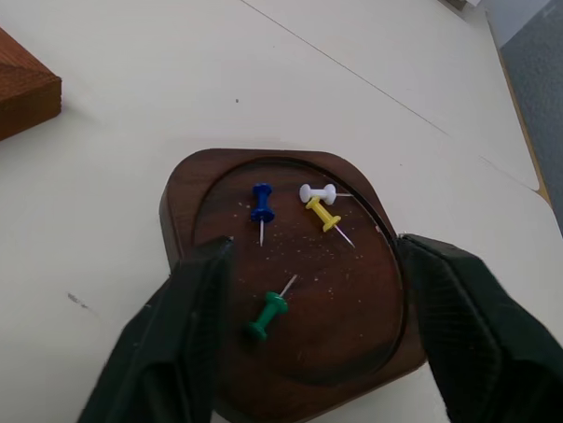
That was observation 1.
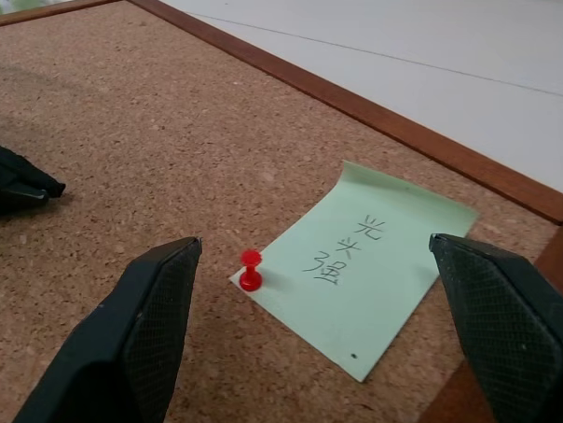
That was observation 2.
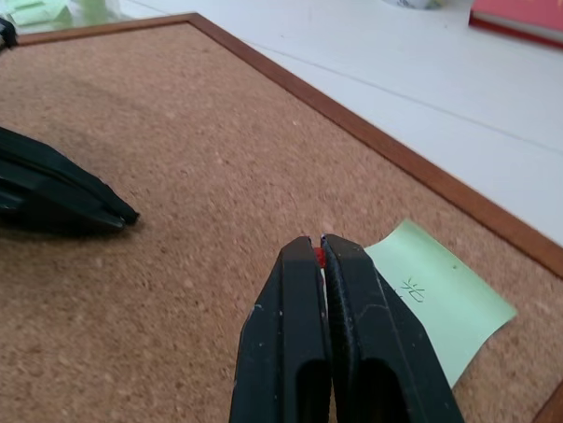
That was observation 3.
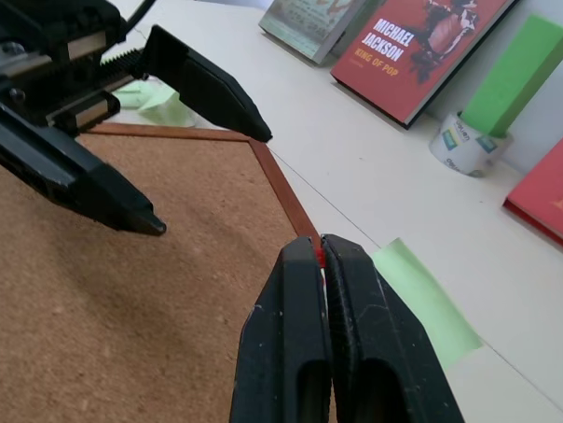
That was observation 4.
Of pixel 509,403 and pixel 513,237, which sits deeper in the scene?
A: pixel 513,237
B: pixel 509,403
A: pixel 513,237

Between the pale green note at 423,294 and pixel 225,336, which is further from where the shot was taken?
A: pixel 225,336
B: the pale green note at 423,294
B: the pale green note at 423,294

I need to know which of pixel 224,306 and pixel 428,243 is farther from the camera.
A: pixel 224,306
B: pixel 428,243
B: pixel 428,243

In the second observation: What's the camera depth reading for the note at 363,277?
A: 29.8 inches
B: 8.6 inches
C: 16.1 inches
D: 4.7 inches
D: 4.7 inches

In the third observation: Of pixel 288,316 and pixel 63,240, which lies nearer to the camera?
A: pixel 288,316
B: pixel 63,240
A: pixel 288,316

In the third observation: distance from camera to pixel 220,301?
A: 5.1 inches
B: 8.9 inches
A: 5.1 inches

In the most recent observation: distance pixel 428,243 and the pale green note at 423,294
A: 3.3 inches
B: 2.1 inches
A: 3.3 inches

